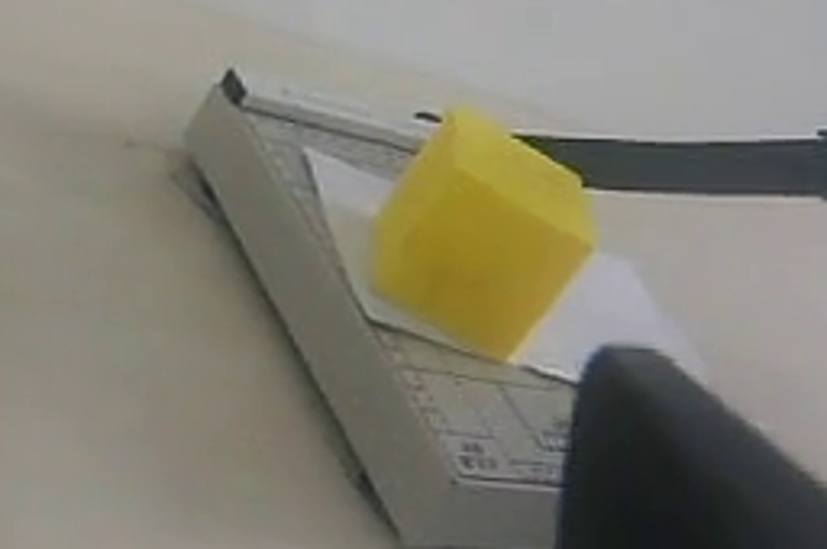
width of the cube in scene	7.1 cm
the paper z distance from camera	67.4 cm
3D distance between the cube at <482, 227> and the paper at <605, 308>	13.2 cm
